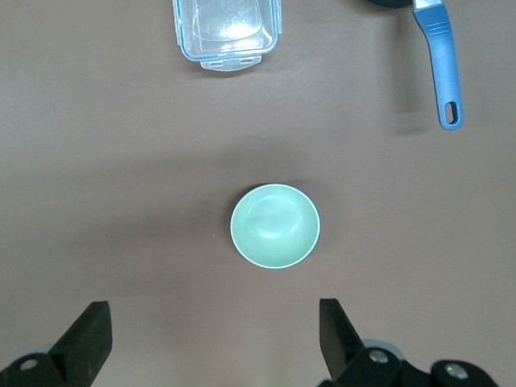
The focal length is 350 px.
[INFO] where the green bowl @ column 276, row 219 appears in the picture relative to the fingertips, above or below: above
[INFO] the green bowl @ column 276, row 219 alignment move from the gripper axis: 0.08 metres right and 0.06 metres down
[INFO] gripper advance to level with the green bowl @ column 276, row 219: 0.42 metres
